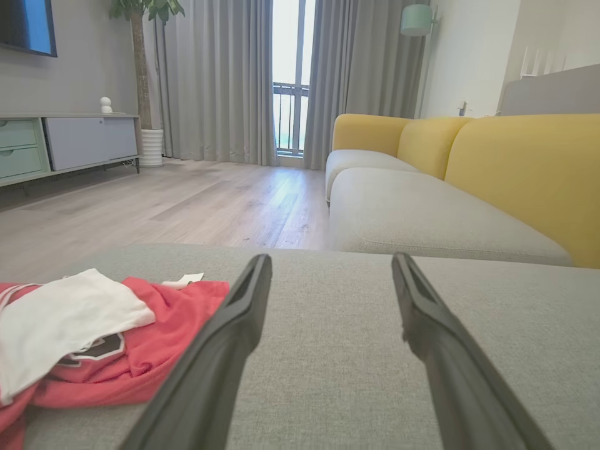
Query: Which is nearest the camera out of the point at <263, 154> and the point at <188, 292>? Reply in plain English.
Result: The point at <188, 292> sits closer.
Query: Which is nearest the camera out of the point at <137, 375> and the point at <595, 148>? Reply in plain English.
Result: The point at <137, 375> sits closer.
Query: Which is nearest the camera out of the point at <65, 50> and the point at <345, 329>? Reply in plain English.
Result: The point at <345, 329> sits closer.
